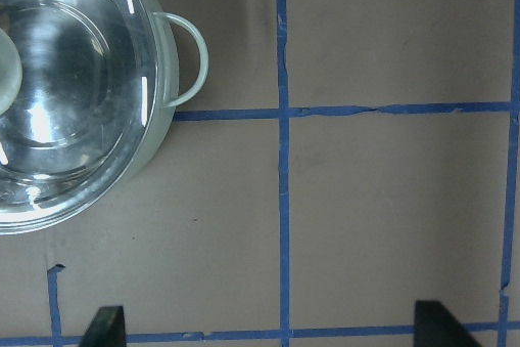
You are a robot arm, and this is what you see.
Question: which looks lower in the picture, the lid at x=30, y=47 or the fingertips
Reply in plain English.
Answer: In the picture, the fingertips appear lower than the lid at x=30, y=47.

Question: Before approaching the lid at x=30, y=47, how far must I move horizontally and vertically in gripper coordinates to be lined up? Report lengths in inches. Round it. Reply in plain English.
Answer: The alignment correction needed for the lid at x=30, y=47 in the gripper's own frame is 7 in left and 5 in up.

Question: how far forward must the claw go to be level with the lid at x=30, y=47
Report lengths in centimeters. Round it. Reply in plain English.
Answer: Only counting the approach direction, the lid at x=30, y=47 is forward of the fingertip plane by 27 cm.

